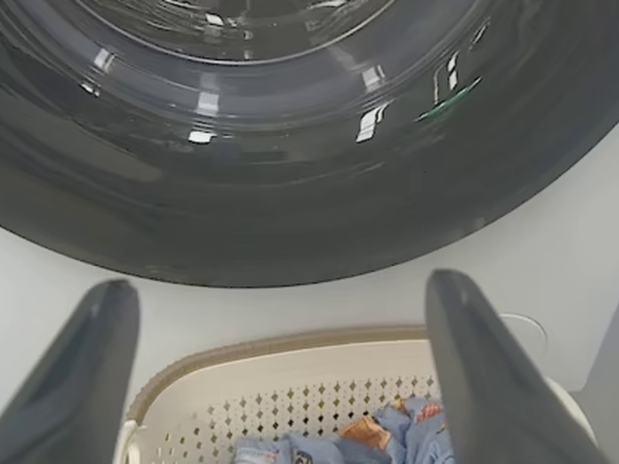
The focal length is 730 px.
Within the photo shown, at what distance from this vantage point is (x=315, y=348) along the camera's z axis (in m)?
0.555

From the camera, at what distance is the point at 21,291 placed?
49.6cm

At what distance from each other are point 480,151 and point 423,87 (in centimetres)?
5.1

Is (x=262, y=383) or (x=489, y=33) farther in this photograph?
(x=262, y=383)

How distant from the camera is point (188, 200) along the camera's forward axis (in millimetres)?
430

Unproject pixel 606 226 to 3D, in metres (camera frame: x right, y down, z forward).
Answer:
(0.218, -0.004, 0.540)

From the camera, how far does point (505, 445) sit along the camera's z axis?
0.087 metres

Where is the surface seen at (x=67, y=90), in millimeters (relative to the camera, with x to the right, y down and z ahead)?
(-136, -79, 403)

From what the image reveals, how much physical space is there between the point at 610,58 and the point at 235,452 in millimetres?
383

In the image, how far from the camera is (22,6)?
1.262 ft

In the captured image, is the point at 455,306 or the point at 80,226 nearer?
the point at 455,306

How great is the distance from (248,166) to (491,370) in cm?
34.8

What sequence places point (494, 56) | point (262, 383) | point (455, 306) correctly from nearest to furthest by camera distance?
point (455, 306)
point (494, 56)
point (262, 383)

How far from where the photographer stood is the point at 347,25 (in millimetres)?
448

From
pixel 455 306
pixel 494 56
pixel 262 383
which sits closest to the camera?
pixel 455 306

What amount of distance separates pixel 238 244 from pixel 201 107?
0.289ft

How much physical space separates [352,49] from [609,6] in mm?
150

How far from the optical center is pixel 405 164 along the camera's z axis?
17.01 inches

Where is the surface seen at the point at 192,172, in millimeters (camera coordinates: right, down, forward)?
(-68, -35, 425)

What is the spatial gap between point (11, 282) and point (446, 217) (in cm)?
28.9

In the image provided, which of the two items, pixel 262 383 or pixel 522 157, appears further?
pixel 262 383

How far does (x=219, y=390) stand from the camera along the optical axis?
54.8 cm

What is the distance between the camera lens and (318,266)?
0.467 metres
